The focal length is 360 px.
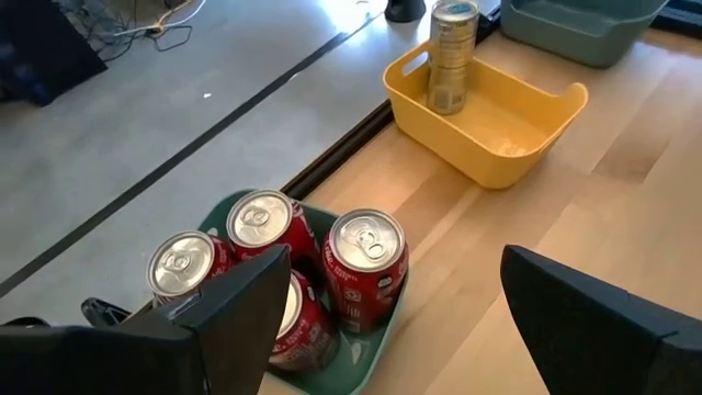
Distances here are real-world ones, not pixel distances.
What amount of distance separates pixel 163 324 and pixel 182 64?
2.509m

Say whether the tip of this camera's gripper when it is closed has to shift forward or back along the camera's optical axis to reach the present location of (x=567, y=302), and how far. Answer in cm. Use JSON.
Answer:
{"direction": "back", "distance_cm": 3.4}

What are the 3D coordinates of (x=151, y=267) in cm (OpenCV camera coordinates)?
(-15.5, 5.1, 27.0)

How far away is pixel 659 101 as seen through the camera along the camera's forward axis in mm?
453

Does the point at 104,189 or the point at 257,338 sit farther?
the point at 104,189

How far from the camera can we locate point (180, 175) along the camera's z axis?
1.664 meters

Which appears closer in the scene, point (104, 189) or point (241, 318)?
point (241, 318)

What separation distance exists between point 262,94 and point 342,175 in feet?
5.324

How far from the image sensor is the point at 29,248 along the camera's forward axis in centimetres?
155.0

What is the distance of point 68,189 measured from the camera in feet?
5.639

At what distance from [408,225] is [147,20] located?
2.944 m

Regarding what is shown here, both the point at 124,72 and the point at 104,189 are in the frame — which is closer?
the point at 104,189

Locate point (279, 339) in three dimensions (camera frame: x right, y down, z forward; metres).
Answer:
(-0.049, 0.091, 0.232)

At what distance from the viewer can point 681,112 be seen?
44.0cm

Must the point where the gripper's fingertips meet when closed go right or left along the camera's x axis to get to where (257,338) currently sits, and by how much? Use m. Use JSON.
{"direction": "left", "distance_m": 0.033}

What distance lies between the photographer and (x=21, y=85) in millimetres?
2048

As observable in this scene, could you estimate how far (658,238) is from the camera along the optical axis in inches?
14.08

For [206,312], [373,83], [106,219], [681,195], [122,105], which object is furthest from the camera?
[122,105]

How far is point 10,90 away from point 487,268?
2.855 metres

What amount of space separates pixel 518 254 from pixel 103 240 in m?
1.817

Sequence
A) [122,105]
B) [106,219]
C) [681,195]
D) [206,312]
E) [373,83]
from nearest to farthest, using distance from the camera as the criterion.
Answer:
[206,312]
[681,195]
[106,219]
[373,83]
[122,105]

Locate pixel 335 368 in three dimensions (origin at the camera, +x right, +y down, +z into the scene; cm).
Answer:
(-1.8, 15.4, 32.5)

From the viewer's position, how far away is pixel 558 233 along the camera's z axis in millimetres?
375

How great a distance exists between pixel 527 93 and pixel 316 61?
1.759m

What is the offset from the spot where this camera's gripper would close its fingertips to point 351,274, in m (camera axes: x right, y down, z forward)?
(-0.012, 0.032, 0.137)

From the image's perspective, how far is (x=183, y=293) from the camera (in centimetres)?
25.4

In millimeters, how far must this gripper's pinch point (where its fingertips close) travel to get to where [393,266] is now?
144
